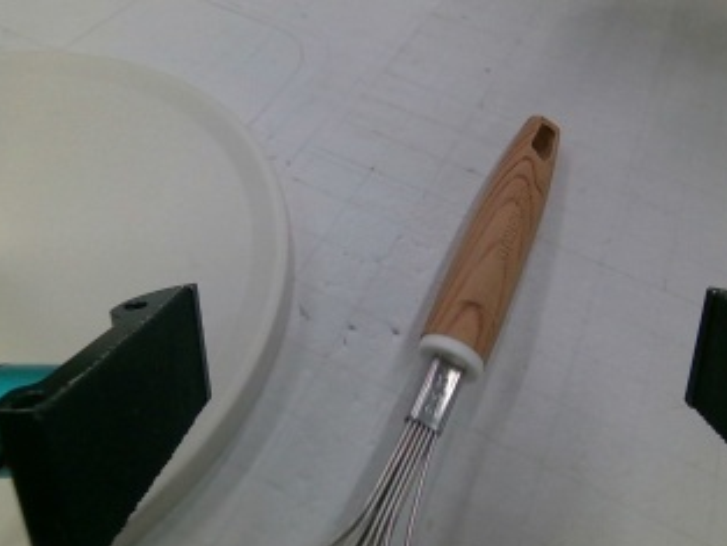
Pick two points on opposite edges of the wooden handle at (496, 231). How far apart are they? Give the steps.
Actual span ~ 2.2 cm
Opposite edges: (469, 221), (530, 245)
Apparent span = sqrt((530 - 469)**2 + (245 - 221)**2) = 66 px
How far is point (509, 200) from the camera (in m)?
0.17
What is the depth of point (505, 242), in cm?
16.3
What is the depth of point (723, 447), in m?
0.15
